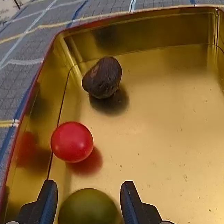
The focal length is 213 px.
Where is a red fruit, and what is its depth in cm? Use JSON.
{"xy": [71, 141], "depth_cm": 14.6}
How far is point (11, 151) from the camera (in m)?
0.12
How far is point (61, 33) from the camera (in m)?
0.20
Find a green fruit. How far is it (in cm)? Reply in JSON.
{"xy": [89, 218], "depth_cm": 10.1}
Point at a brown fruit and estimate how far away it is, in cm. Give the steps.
Location: (102, 77)
Endpoints: (89, 94), (119, 64)
Span in the image = sqrt((119 - 89)**2 + (94 - 64)**2) = 42 px
Physical span ~ 3.8 cm
Distance from the camera = focal length * physical span / span in the image = 213 * 3.8 / 42 = 19.3 cm
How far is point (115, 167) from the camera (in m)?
0.15
